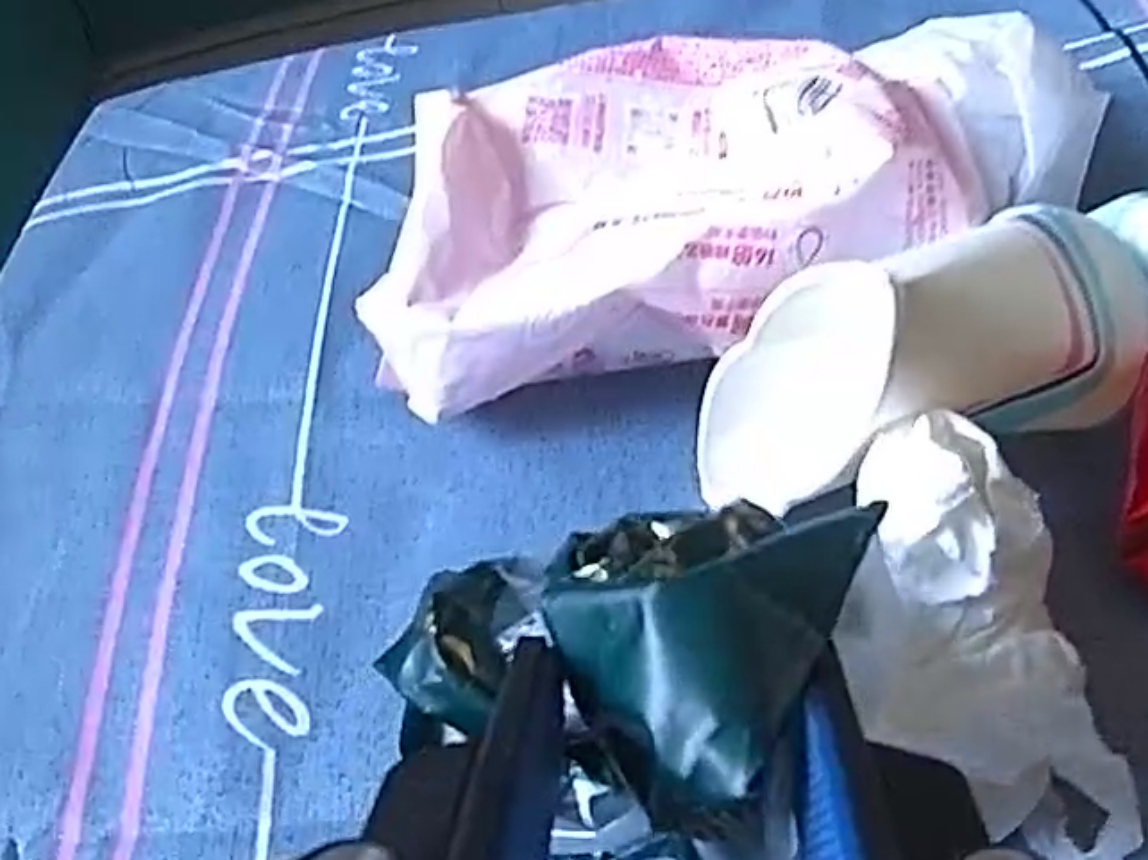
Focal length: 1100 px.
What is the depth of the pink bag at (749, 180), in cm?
25.5
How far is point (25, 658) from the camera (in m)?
0.227
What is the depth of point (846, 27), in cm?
41.9
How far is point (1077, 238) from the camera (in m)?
0.211
